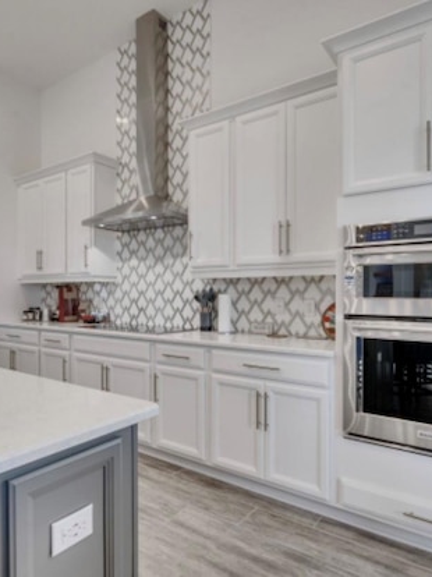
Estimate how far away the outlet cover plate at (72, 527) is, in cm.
97.6
